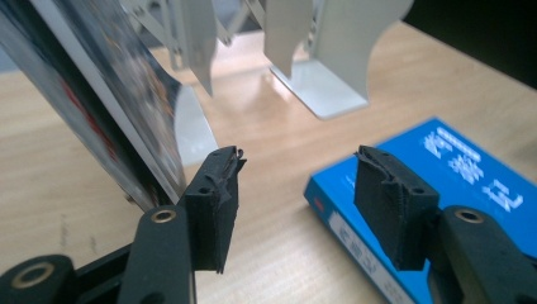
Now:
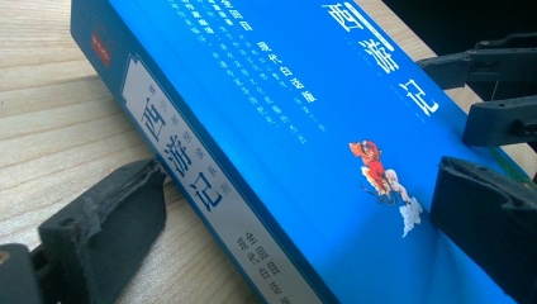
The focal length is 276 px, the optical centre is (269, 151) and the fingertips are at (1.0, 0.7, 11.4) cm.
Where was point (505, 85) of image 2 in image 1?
out of view
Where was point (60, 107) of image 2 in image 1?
[300, 223]
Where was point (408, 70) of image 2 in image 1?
[493, 171]
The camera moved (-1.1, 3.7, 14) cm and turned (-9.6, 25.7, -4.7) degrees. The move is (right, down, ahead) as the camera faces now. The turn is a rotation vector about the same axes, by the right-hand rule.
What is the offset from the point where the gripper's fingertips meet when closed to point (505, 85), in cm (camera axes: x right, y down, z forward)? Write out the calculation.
In image 1: out of view, so can't triangulate
Depth by eye ≈ 18.8 cm
Right of the camera ≈ 16.3 cm
Down from the camera ≈ -4.6 cm
From the fingertips = (right, down, depth) - fingertips = (16.3, -4.6, 18.8) - (1.0, 0.7, 11.4) = (15.3, -5.3, 7.4) cm
Between the fingers? no
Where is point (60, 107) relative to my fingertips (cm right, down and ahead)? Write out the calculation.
In image 1: (300, 223)
Lens distortion: small
Corrected for the turn = (300, 223) rotated by (9.6, -25.7, 4.7) degrees = (169, 174)
Shift in x = 169 - 60 = 109 px
Pixels from centre = 169 - 269 = -100 px
Depth = (focal length * move right - pixels from centre * move ahead) / shift = (276 * (-1.1) - (-100) * 14) / 109 = (-303.6 - (-1400)) / 109 = 1096.4 / 109 = 10.1 cm
Right of the camera = (x - centre x) * depth / focal length = (60 - 269) * 10.1 / 276 = -7.6 cm
Down from the camera = (y - centre y) * depth / focal length = (107 - 151) * 10.1 / 276 = -1.6 cm
From the fingertips = (right, down, depth) - fingertips = (-7.6, -1.6, 10.1) - (1.0, 0.7, 11.4) = (-8.6, -2.3, -1.3) cm
Between the fingers? no
